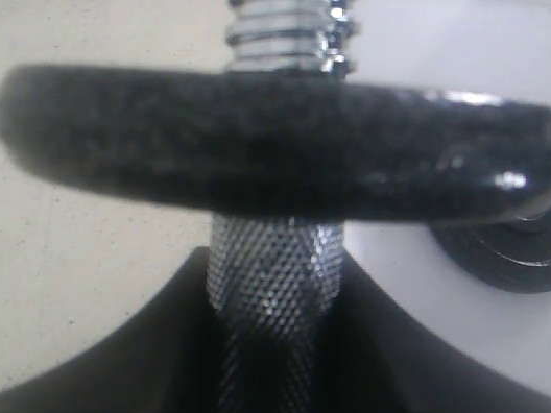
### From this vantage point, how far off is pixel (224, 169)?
6.7 centimeters

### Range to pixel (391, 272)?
23.9 centimeters

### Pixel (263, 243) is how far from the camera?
8.4 centimeters

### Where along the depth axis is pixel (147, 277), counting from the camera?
22.5 centimeters

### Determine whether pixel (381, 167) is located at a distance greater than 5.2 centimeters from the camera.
yep

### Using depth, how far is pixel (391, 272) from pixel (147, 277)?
10.9 centimeters

